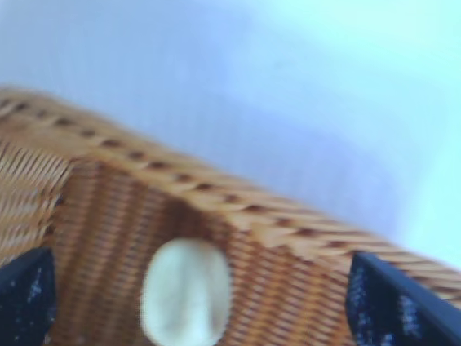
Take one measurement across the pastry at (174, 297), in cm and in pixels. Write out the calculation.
True size ≈ 5.7 cm
Endpoints: (140, 297), (231, 297)
Size in the image = 231 − 140 = 91 px
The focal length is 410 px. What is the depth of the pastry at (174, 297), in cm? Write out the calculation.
Depth = focal length × true size / size in the image = 410 × 5.7 / 91 = 25.7 cm
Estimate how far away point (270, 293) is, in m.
0.265
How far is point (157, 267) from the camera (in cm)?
25.8
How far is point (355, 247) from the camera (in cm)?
18.1
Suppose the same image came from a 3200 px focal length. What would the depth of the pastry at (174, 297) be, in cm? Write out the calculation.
Depth = focal length × true size / size in the image = 3200 × 5.7 / 91 = 200.4 cm
